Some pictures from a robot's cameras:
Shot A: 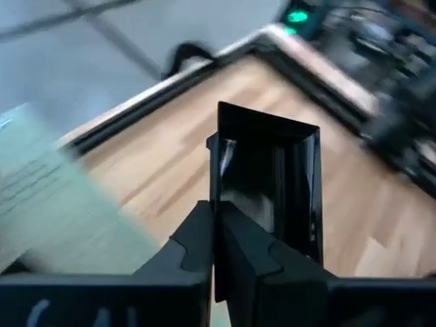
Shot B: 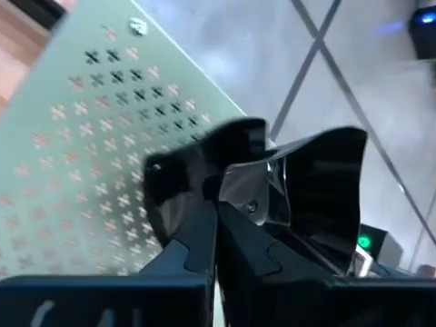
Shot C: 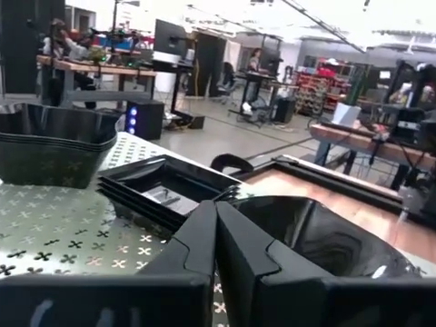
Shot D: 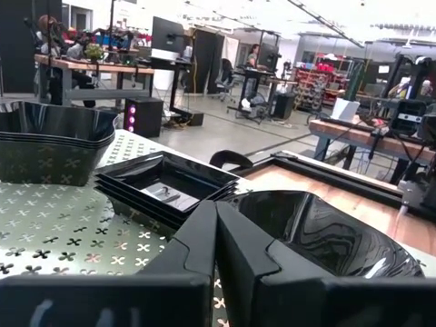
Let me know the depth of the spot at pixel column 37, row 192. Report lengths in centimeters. Roughly 17.3 centimetres from the viewpoint.
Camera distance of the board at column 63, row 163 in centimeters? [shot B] Maybe 14.1 centimetres.
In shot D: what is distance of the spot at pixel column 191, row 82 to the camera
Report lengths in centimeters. Its depth is about 545.8 centimetres.
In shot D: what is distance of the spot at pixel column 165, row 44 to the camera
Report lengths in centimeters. Somewhere near 409.7 centimetres.
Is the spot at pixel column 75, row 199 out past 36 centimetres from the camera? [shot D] nope
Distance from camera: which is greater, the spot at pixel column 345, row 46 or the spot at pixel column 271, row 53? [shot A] The farther one is the spot at pixel column 345, row 46.
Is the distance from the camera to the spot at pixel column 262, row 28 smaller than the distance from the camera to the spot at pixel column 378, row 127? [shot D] nope
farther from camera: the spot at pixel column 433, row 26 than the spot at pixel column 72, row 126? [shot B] yep
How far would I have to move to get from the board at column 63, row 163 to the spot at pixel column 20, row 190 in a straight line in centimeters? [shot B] 2.3 centimetres or so.
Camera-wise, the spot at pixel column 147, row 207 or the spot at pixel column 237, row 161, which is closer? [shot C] That would be the spot at pixel column 147, row 207.
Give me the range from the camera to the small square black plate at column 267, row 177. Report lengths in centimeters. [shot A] Around 12.9 centimetres.
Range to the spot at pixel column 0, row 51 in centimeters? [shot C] It's roughly 364.2 centimetres from the lens.
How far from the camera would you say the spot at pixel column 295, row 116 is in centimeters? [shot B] That's 198.8 centimetres.
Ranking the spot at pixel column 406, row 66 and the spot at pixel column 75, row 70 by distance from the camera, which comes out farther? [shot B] The spot at pixel column 406, row 66 is more distant.
